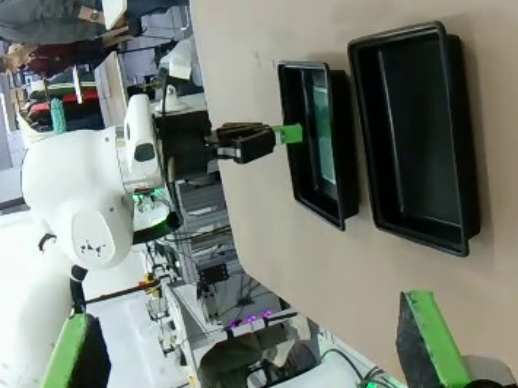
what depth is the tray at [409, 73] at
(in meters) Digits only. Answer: 0.461
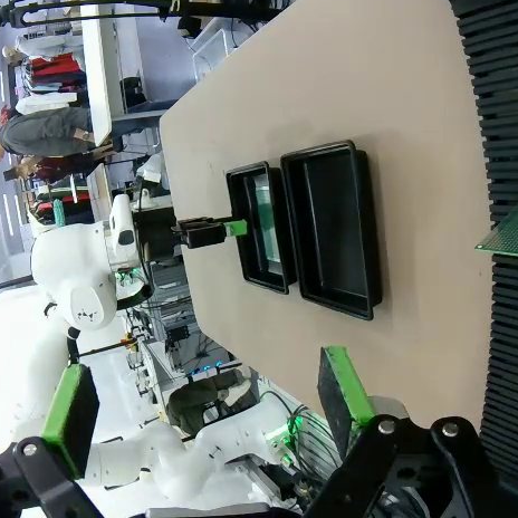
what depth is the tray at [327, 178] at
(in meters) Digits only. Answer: 0.460
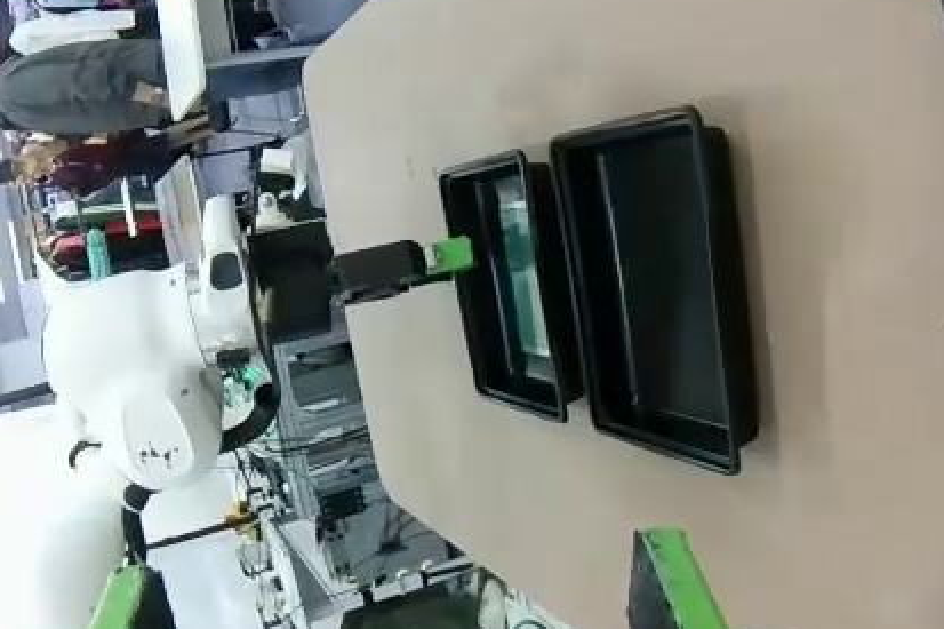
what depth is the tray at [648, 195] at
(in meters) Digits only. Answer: 0.465
